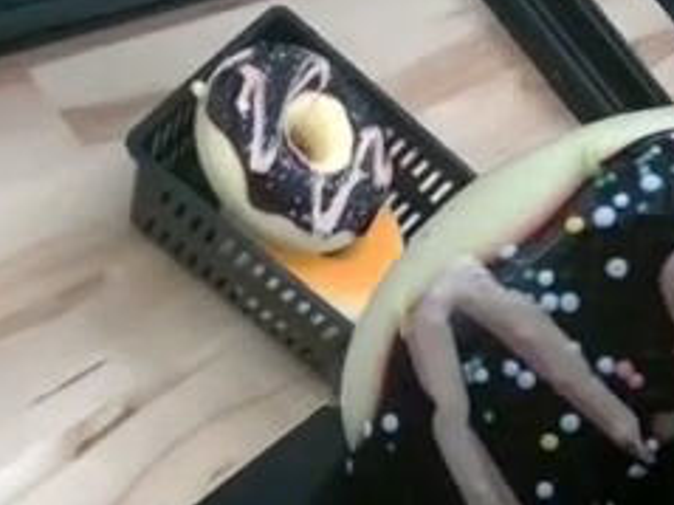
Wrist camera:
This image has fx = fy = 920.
1. check: width of the chocolate-iced donut at pixel (291, 139) < 5 cm?
no
2. Estimate how far from the lens the black basket is.
33.9 cm
3. What's the z-distance of the chocolate-iced donut at pixel (291, 139) from the camera?
33.9 cm
